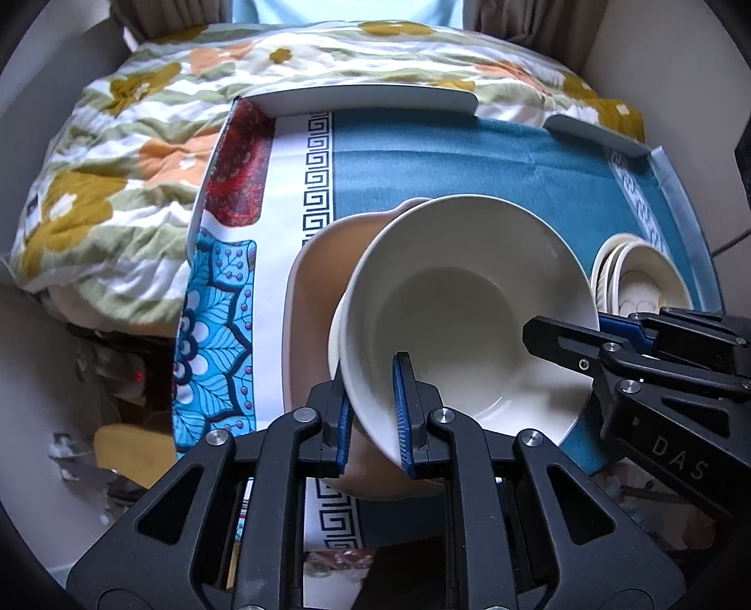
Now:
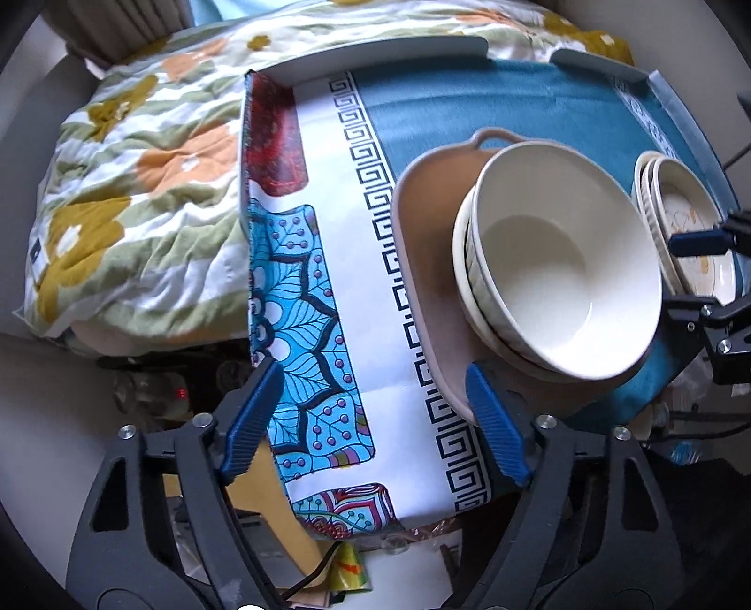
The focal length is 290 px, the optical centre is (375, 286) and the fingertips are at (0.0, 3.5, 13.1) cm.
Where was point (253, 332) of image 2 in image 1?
[178, 345]
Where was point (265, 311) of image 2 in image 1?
[193, 329]
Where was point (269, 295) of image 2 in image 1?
[200, 316]
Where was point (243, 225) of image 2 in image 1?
[190, 249]
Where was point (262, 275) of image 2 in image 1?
[196, 298]
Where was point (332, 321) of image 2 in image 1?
[246, 352]
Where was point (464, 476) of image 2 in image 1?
[335, 519]
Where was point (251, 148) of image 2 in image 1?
[214, 177]
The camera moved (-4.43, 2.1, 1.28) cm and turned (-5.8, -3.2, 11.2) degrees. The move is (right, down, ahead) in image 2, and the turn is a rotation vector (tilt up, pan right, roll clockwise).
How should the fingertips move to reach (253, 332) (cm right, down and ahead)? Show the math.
In image 1: (178, 345)
Lens distortion: too large to triangulate
Estimated depth ≈ 16.0 cm
Right of the camera ≈ -7.3 cm
Down from the camera ≈ 2.8 cm
Offset = (right, down, depth) − fingertips = (-7.3, 2.8, 16.0) − (0.0, 3.5, 13.1) = (-7.3, -0.7, 2.9) cm
Between the fingers? no
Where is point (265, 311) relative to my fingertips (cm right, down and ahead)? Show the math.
In image 1: (193, 329)
Lens distortion: too large to triangulate
Estimated depth ≈ 17.4 cm
Right of the camera ≈ -7.0 cm
Down from the camera ≈ 1.6 cm
Offset = (right, down, depth) − fingertips = (-7.0, 1.6, 17.4) − (0.0, 3.5, 13.1) = (-7.0, -1.9, 4.3) cm
Between the fingers? no
